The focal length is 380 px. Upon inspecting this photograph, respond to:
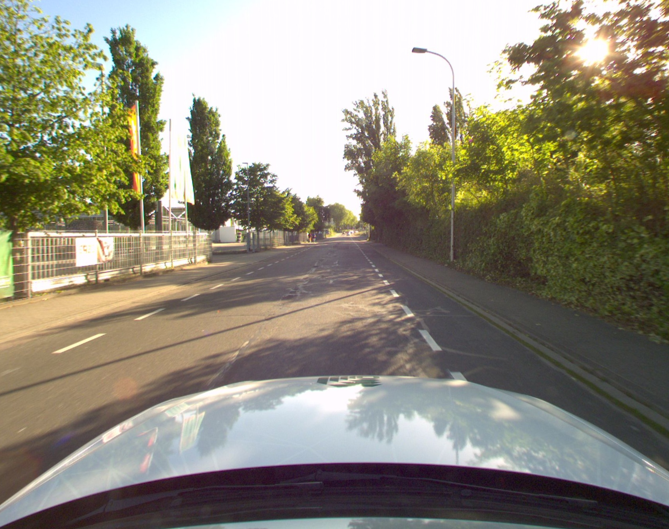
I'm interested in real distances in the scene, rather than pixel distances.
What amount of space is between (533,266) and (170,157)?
19.6 metres

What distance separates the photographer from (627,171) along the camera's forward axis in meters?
5.72

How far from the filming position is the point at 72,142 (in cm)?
1062

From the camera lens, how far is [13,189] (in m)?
9.39

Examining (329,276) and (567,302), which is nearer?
(567,302)

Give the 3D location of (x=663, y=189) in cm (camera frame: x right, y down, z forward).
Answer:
(487, -110, 545)

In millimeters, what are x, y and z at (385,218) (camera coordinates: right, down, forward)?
(5428, -4839, 39635)

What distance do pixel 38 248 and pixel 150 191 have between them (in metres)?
11.0

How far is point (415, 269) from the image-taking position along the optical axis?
1535 cm

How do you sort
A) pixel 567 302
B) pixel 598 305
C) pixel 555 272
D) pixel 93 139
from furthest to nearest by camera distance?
pixel 93 139 > pixel 555 272 > pixel 567 302 > pixel 598 305

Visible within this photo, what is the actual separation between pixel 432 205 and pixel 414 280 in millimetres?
10643

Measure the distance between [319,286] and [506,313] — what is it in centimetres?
535

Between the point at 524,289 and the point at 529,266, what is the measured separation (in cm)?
57

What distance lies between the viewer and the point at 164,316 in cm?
760

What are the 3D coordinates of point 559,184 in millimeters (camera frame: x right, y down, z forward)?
(4692, -1649, 7705)

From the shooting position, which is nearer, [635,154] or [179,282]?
[635,154]

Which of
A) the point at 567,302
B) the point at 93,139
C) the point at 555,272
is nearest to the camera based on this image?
the point at 567,302

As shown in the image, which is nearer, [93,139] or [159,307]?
[159,307]

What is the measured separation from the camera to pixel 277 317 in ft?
23.3

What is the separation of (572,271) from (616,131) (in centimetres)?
299

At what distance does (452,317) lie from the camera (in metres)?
6.84

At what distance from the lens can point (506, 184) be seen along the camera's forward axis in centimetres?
1133

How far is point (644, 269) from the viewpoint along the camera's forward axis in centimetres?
559
